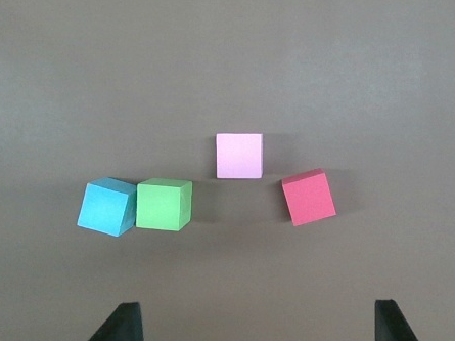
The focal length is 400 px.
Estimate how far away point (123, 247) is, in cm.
59.9
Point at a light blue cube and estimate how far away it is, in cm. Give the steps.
Position in the image: (106, 212)
Edges: (83, 199), (135, 212)
Size in pixels = √((135 - 83)² + (212 - 199)²) = 54 px
Actual size ≈ 7.0 cm
Distance from the camera = focal length · actual size / size in pixels = 400 · 7.0 / 54 = 51.9 cm
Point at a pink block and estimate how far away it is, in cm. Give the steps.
Position in the image: (307, 190)
Edges: (288, 202), (329, 191)
Size in pixels = √((329 - 288)² + (202 - 191)²) = 42 px
Actual size ≈ 5.8 cm
Distance from the camera = focal length · actual size / size in pixels = 400 · 5.8 / 42 = 55.2 cm
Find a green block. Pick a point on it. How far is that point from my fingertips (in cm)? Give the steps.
Where the fingertips would meet: pixel (259, 306), depth ≈ 16.4 cm
Green block: pixel (164, 199), depth ≈ 53.1 cm
Ahead = object depth - fingertip depth = 53.1 - 16.4 = 36.7 cm
Right of the fingertips ≈ -15.2 cm
Down from the fingertips ≈ -1.0 cm
Total distance = √(ahead² + right² + down²) = √(36.7² + (-15.2)² + (-1.0)²) = 39.7 cm
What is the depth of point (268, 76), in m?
0.576
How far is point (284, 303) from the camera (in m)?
0.608
